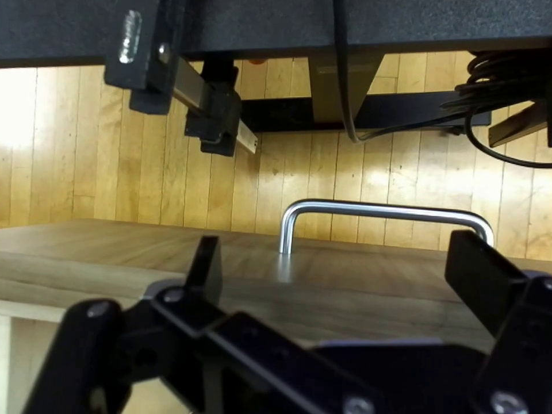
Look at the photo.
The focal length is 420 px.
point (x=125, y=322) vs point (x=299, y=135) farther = point (x=299, y=135)
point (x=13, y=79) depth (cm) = 103
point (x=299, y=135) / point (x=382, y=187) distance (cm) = 22
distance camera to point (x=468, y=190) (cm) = 93
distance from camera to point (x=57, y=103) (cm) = 102
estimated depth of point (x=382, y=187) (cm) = 95
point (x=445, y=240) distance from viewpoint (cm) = 94
